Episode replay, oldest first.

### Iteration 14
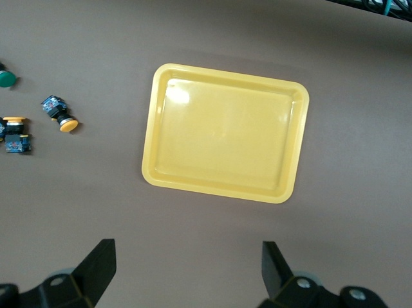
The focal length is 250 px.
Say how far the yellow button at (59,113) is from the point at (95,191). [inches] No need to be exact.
7

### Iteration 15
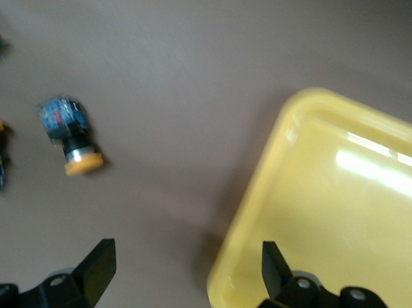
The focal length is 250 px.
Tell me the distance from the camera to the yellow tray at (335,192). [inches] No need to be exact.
11

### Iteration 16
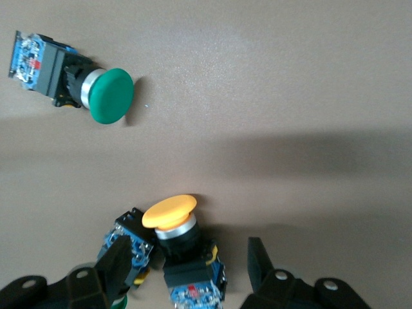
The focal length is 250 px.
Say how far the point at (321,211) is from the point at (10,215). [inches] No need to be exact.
10
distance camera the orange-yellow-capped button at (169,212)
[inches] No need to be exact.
6
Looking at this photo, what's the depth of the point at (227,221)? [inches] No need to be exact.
7
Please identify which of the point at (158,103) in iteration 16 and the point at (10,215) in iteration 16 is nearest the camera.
point at (158,103) in iteration 16

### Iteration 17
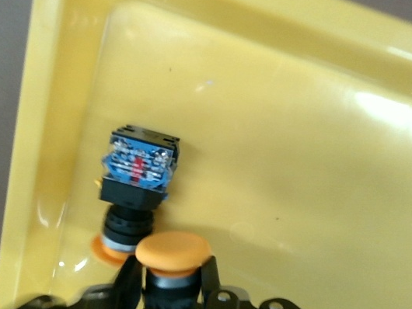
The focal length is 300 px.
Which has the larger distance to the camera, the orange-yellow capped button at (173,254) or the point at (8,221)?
point at (8,221)
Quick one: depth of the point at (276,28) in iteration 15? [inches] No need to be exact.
11
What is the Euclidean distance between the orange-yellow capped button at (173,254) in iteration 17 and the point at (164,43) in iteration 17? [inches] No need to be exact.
4
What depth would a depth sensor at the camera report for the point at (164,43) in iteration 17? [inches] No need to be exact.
6
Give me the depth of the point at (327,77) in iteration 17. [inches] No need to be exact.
7
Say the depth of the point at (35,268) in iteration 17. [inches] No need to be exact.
7
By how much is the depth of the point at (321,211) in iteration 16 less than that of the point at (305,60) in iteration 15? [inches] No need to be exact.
4
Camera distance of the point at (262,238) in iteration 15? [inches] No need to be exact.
11
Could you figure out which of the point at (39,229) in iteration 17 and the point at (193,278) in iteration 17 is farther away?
point at (39,229) in iteration 17
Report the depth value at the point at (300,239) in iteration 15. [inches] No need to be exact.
11
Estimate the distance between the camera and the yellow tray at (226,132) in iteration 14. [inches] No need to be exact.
22
